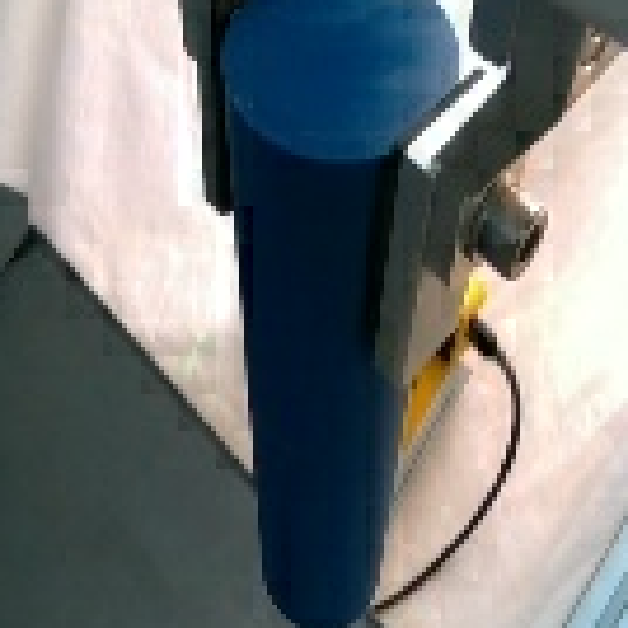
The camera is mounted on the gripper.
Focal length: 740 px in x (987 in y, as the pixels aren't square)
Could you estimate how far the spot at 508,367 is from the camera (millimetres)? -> 500 millimetres
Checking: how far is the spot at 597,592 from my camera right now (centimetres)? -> 47.2 centimetres
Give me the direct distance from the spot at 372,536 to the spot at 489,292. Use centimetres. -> 41.1 centimetres
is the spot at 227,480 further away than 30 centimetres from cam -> yes
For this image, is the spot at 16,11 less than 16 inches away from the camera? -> no
